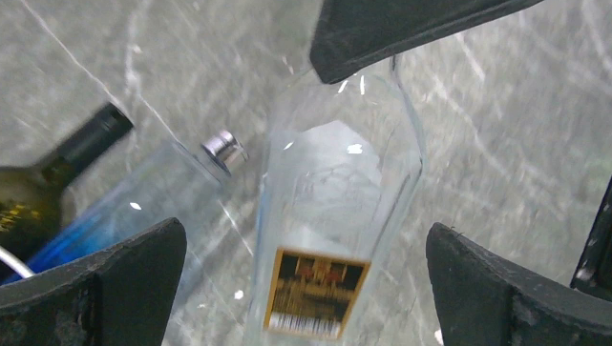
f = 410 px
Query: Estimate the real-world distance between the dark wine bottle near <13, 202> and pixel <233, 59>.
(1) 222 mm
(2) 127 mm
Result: 1
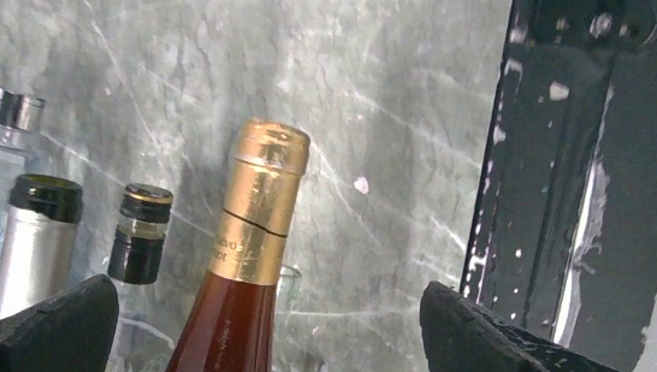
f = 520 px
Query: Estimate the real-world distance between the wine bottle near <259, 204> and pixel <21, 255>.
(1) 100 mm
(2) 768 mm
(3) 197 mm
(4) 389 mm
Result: 1
